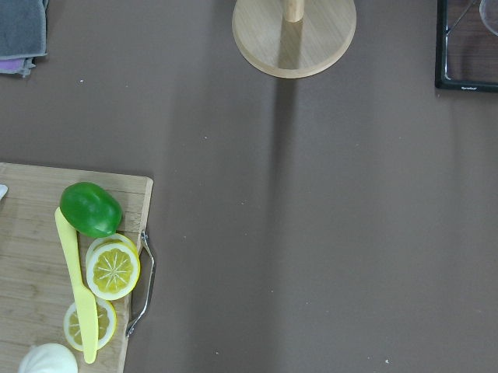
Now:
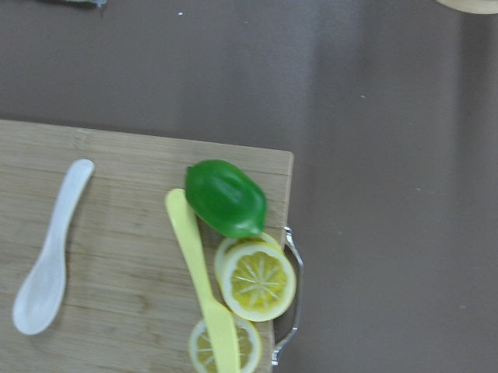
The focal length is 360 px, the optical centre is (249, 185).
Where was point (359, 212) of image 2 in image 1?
[199, 221]
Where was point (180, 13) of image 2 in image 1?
[81, 80]
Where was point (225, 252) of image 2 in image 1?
[93, 250]
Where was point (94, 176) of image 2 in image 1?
[7, 197]
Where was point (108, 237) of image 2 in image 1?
[13, 241]
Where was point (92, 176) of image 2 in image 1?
[6, 197]
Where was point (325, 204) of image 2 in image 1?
[175, 216]
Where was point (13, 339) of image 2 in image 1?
out of view
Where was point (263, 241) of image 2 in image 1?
[120, 241]
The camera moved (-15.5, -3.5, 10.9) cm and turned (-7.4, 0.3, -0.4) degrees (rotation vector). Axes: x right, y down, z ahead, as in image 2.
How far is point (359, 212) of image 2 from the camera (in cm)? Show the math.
In image 1: (199, 221)
Lens distortion: small
With the camera's turn undone = (199, 221) rotated by (7.4, -0.3, 0.4) degrees = (197, 174)
Disparity in x = 197 − 359 = -162 px
Pixels from centre = 197 − 249 = -52 px
Depth = (focal length × move right − pixels from centre × move ahead) ÷ disparity = (360 × (-15.5) − (-52) × 10.9) ÷ (-162) = (-5580 − (-566.8)) ÷ (-162) = -5013.2 ÷ (-162) = 30.9 cm
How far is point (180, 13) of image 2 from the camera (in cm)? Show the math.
In image 1: (81, 80)
Lens distortion: small
With the camera's turn undone = (81, 80) rotated by (7.4, -0.3, 0.4) degrees = (71, 26)
Disparity in x = 71 − 180 = -109 px
Pixels from centre = 71 − 249 = -178 px
Depth = (focal length × move right − pixels from centre × move ahead) ÷ disparity = (360 × (-15.5) − (-178) × 10.9) ÷ (-109) = (-5580 − (-1940.2)) ÷ (-109) = -3639.8 ÷ (-109) = 33.4 cm
